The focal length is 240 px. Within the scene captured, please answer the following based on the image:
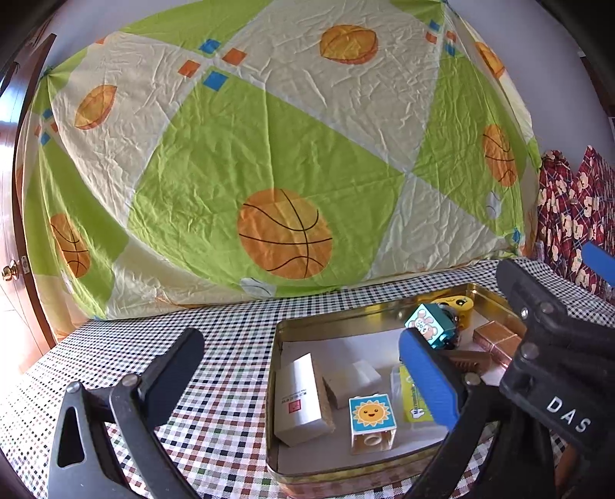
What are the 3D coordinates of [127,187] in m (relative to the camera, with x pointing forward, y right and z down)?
(0.342, -0.329, -0.142)

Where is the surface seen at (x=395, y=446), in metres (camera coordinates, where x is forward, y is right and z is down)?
(0.131, 0.074, 0.145)

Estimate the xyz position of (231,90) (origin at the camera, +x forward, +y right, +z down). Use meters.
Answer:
(0.322, -0.122, -0.305)

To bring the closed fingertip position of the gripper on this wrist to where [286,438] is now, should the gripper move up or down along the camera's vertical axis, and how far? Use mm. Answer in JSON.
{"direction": "down", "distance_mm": 99}

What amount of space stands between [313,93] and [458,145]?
1.046ft

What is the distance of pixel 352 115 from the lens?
1.153 ft

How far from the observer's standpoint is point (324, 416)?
0.142 meters

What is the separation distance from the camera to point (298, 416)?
0.480 ft

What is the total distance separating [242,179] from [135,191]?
0.212 meters

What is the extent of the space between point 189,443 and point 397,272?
436mm

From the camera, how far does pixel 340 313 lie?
273 mm

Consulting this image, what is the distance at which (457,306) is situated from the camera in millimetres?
249

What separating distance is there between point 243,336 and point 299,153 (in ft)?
1.013

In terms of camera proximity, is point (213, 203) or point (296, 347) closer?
point (296, 347)

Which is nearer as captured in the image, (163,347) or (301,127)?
(163,347)

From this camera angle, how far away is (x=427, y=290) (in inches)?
15.22

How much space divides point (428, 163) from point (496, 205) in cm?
22.8

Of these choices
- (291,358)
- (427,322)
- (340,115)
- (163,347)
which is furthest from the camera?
(340,115)

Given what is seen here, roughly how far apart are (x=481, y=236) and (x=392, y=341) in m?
0.375

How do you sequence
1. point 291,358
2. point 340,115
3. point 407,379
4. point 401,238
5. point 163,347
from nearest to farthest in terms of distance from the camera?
point 407,379
point 291,358
point 163,347
point 340,115
point 401,238

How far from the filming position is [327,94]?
339mm

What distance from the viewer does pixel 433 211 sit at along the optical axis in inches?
15.86

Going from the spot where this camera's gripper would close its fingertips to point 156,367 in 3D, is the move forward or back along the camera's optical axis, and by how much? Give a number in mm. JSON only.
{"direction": "back", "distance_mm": 60}

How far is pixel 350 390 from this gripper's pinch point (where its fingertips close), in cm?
10.3

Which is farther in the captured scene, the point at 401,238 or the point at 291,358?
the point at 401,238

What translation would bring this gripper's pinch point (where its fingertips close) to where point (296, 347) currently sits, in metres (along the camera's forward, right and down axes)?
(0.146, -0.004, 0.070)

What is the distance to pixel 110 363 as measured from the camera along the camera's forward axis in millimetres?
268
